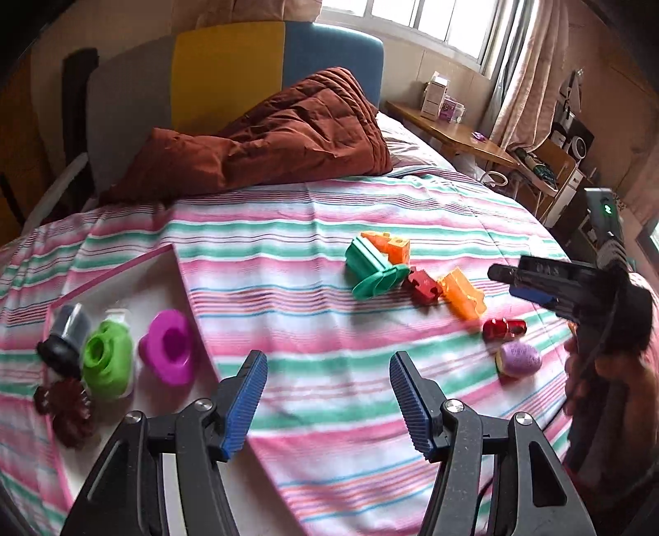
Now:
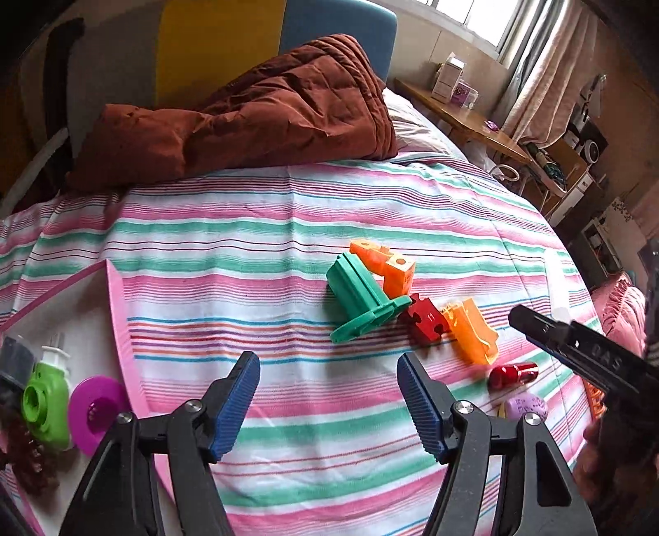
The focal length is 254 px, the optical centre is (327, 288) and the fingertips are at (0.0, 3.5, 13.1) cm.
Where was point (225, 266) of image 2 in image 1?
[268, 251]
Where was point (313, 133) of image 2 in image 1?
[324, 156]
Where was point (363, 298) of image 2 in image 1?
[373, 263]
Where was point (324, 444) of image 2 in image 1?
[354, 374]
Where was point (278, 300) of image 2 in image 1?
[310, 274]
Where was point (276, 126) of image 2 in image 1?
[295, 151]
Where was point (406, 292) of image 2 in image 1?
[405, 262]
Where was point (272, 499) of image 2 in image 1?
[314, 418]
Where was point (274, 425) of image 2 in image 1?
[313, 360]
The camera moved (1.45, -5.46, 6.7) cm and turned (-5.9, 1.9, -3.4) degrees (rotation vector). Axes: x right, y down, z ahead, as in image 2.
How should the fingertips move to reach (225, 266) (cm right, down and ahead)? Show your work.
Same point in image 1: (268, 251)
Lens distortion: small
With the camera's turn undone = (268, 251) rotated by (5.9, -1.9, 3.4) degrees = (261, 220)
Parallax in y = 220 - 266 = -46 px
Pixels from centre = 220 - 288 = -68 px
Depth = (focal length * move down - pixels from centre * move ahead) / parallax = (254 * (-5.46) - (-68) * 6.7) / (-46) = (-1386.84 - (-455.6)) / (-46) = -931.24 / (-46) = 20.2 cm
Right of the camera ≈ -8.6 cm
Down from the camera ≈ -1.9 cm
From the fingertips = (right, down, depth) - fingertips = (-8.6, -1.9, 20.2) - (0.0, 3.5, 13.1) = (-8.6, -5.4, 7.1) cm
Between the fingers? no
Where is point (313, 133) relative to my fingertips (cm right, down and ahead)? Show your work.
Same point in image 1: (324, 156)
Lens distortion: too large to triangulate
Estimated depth ≈ 27.4 cm
Right of the camera ≈ -1.7 cm
Down from the camera ≈ -19.3 cm
From the fingertips = (right, down, depth) - fingertips = (-1.7, -19.3, 27.4) - (0.0, 3.5, 13.1) = (-1.7, -22.8, 14.3) cm
Between the fingers? no
